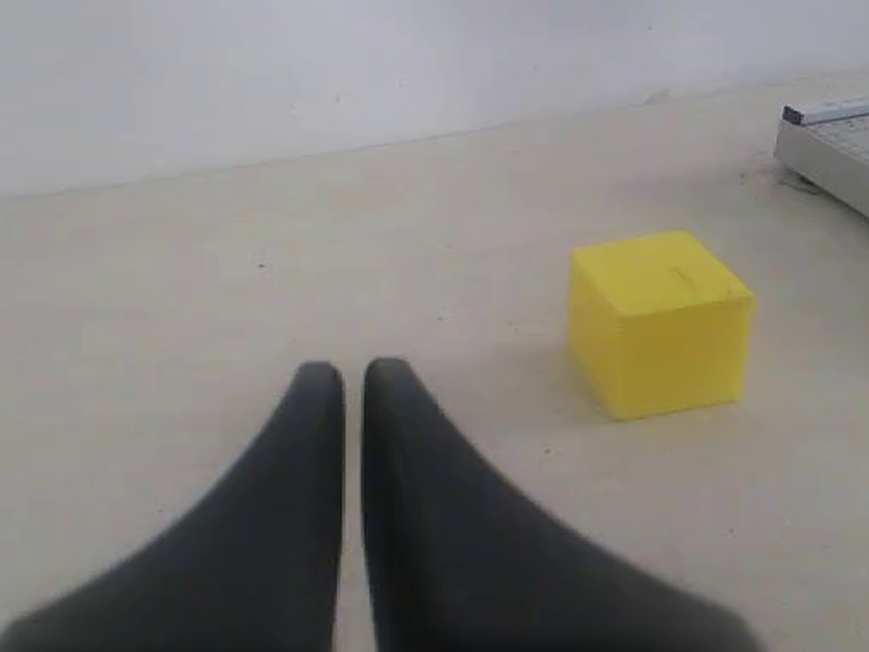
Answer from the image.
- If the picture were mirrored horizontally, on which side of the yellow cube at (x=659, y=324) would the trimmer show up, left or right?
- Left.
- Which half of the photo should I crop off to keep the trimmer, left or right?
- Left.
